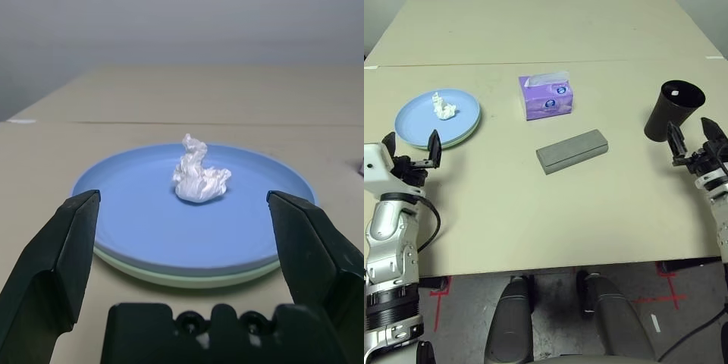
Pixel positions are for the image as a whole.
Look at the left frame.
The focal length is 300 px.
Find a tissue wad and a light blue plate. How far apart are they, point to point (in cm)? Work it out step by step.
Tissue wad: pixel (200, 174), depth ~ 25.8 cm
Light blue plate: pixel (141, 220), depth ~ 24.5 cm
Gap in the image plane ~ 6.3 cm
Depth gap = 25.8 - 24.5 = 1.3 cm
Total distance = sqrt(gap in the image plane**2 + depth gap**2) = sqrt(6.3**2 + 1.3**2) = 6.4 cm
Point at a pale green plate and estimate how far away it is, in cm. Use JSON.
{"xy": [186, 282], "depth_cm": 17.9}
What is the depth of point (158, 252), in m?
0.212
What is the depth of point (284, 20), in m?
1.057
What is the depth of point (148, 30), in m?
1.178
